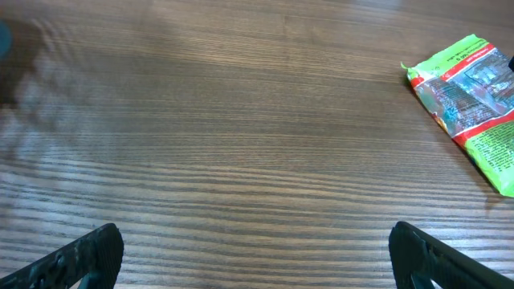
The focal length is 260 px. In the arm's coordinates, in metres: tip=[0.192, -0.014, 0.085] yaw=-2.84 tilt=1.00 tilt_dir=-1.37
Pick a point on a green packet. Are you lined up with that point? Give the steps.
Green packet: at (463, 80)
Spot straight below the gripper: (234, 266)
Error right in the picture ≈ 0.250 m
Error up in the picture ≈ 0.195 m
Picture right, in the arm's axes = (cos(yaw), sin(yaw)) = (cos(-2.84), sin(-2.84)) = (-0.955, -0.297)
Picture up, in the arm's axes = (-sin(yaw), cos(yaw)) = (0.297, -0.955)
Move = error right × picture right + error up × picture up = 0.250 × (-0.955, -0.297) + 0.195 × (0.297, -0.955) = (-0.181, -0.260) m
Goal = tip + move = (0.192, -0.014) + (-0.181, -0.260) = (0.011, -0.274) m
Distance to move = √((-0.181)² + (-0.260)²) = 0.317 m
Lined up (within 0.02 m)? 0.317 ≥ 0.02, so no
